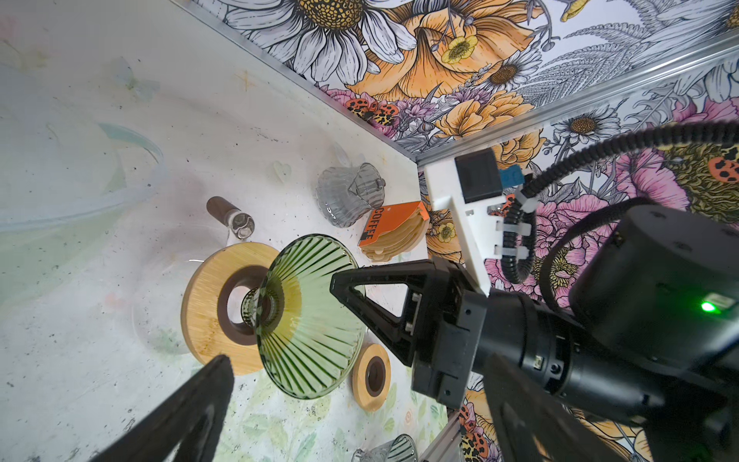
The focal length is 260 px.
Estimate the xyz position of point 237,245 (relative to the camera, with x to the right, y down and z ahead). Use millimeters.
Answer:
(-103, 18, 218)

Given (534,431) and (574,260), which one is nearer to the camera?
(534,431)

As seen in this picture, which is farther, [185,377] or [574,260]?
[574,260]

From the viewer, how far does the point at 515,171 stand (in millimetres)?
176

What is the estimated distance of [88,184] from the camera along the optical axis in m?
0.243

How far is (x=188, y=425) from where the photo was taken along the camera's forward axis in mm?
73

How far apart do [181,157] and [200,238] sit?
9.3cm

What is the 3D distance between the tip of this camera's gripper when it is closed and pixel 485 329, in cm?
10.5

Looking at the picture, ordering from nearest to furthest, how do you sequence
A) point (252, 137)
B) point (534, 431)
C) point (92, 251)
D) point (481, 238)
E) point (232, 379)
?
point (534, 431) < point (232, 379) < point (481, 238) < point (92, 251) < point (252, 137)

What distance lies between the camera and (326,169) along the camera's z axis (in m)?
0.471

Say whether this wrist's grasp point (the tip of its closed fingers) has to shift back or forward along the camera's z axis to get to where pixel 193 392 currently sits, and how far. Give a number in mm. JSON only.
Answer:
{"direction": "back", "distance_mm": 18}

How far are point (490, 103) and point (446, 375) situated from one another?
2.242ft

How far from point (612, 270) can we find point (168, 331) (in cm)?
36.4

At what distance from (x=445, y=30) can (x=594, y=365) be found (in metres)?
0.493

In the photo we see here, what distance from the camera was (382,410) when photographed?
1.647 ft

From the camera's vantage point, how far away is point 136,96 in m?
0.286

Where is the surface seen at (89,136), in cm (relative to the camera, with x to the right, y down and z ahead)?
(-26.1, -7.8, 25.0)

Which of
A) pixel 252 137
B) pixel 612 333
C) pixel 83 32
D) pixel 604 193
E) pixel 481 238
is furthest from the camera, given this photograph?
pixel 604 193

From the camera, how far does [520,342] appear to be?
15.8cm

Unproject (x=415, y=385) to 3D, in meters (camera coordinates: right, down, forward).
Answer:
(0.034, 0.093, 0.158)

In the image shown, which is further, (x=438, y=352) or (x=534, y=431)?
(x=438, y=352)

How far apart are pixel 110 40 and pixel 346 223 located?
0.363 meters

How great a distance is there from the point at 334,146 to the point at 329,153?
0.025 m

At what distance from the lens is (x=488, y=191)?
0.554 feet

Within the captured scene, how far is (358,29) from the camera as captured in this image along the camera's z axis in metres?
0.439

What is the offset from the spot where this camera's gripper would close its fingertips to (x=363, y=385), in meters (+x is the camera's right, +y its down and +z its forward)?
(0.007, 0.206, 0.343)

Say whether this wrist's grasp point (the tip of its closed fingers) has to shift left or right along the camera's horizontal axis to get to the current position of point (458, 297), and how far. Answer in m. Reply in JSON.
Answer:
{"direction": "right", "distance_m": 0.061}
